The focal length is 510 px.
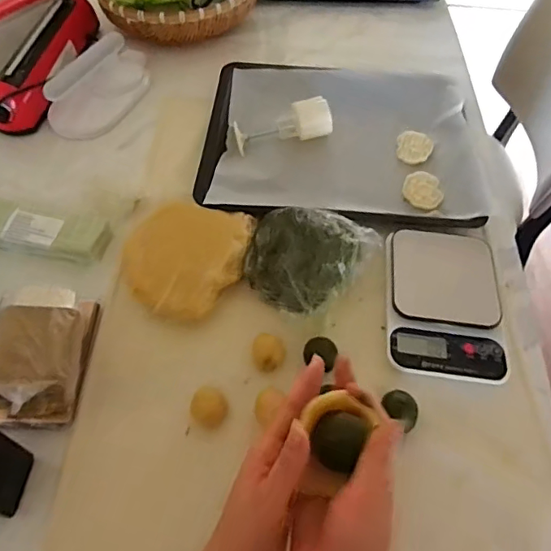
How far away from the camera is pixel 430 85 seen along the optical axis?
2.620ft

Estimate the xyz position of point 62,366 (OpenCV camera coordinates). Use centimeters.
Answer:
(-20.0, 7.9, 50.2)

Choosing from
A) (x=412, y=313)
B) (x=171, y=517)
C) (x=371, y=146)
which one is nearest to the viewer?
(x=171, y=517)

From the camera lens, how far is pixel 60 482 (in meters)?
0.54

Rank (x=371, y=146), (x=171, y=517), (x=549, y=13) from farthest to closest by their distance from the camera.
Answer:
(x=549, y=13) > (x=371, y=146) > (x=171, y=517)

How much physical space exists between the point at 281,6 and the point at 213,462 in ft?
2.84

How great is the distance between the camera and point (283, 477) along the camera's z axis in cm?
37.8

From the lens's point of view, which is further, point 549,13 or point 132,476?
point 549,13

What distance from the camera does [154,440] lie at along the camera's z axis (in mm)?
555

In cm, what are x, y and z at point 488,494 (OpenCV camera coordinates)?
(20.7, 20.3, 54.4)

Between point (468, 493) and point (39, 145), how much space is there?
729 millimetres

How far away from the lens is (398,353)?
1.906 ft

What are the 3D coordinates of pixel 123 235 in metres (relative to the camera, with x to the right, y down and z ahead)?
(-0.194, -0.058, 0.650)

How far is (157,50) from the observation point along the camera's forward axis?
0.85 metres

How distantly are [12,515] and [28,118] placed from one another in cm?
52.9

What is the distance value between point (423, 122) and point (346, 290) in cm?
33.0

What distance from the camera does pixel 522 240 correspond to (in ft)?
3.54

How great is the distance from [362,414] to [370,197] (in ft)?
1.25

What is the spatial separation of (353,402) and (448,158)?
447 millimetres

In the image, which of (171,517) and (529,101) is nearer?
(171,517)

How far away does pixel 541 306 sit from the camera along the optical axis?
1.43m

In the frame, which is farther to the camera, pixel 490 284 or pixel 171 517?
pixel 490 284

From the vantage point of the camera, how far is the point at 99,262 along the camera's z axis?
640 mm
